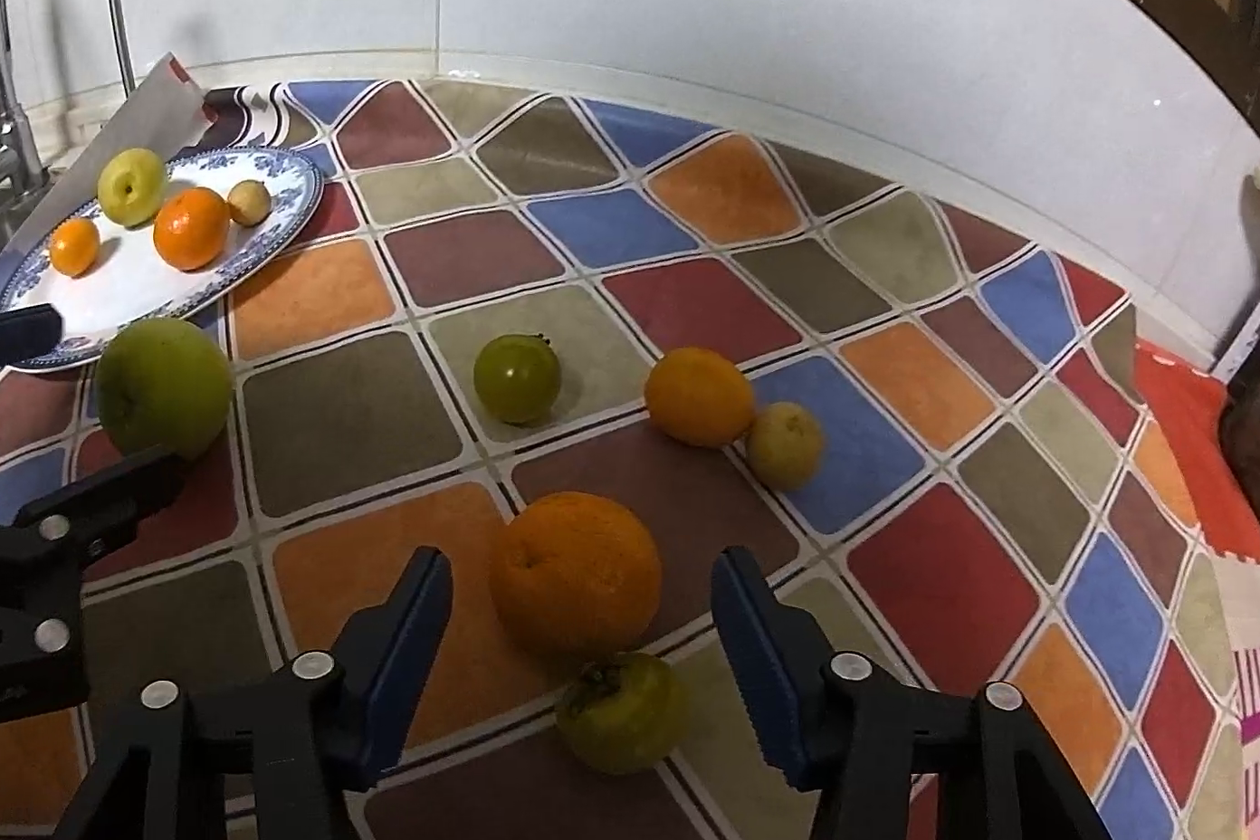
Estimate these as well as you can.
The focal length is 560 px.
I need the blue-patterned plate @ column 283, row 228 at the green fruit @ column 516, row 377. Do I move it left or right in the picture?
=> right
hey, in this photo is the blue-patterned plate @ column 283, row 228 on the left or right side of the small green persimmon?
=> left
Would you say the green fruit @ column 516, row 377 is wider than 50 millimetres? Return a boolean.
=> false
Relative to the yellowish fruit @ column 786, row 443, how far left/right, up/down and forward/back is the blue-patterned plate @ column 283, row 228, using the camera's directions? Use millimetres.
=> 202 millimetres left, 96 millimetres up, 72 millimetres forward
Across the image, toward the big green apple, which way does the small green persimmon need to go? Left or right?
=> left
In camera depth, does carrying the blue-patterned plate @ column 283, row 228 to the small green persimmon take it farther from the lens or closer to the lens?
=> closer
For the blue-patterned plate @ column 283, row 228 to reach the big green apple, which depth direction relative to the camera is needed: farther or closer?
=> closer
